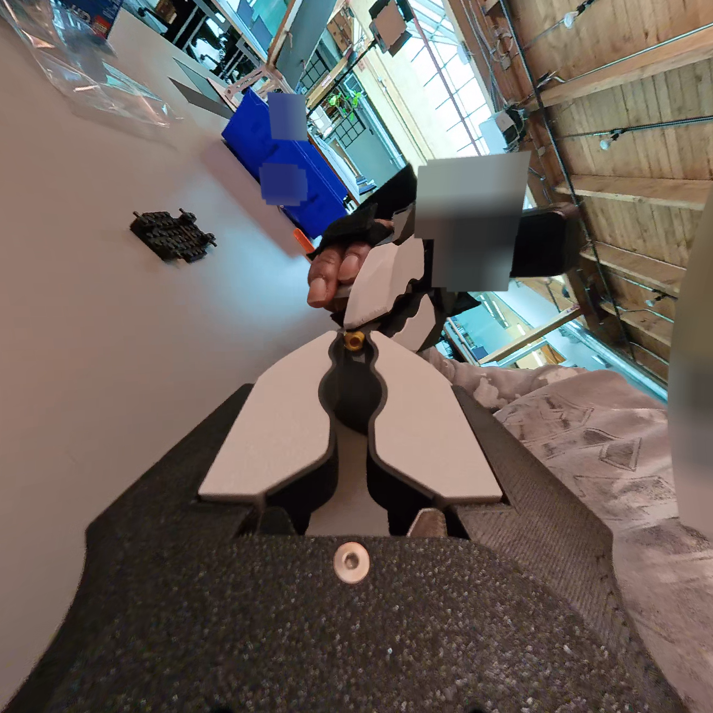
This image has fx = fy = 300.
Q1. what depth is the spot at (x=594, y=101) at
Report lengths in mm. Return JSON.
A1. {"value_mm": 3401}

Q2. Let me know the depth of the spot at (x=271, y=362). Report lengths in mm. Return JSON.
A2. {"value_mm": 285}

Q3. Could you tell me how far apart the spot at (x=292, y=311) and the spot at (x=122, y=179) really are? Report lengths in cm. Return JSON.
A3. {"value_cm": 19.9}

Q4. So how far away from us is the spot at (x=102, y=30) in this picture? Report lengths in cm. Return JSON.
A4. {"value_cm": 34.6}

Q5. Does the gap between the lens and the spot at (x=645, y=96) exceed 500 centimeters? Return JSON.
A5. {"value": false}

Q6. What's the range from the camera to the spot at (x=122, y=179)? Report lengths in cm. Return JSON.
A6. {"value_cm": 25.9}

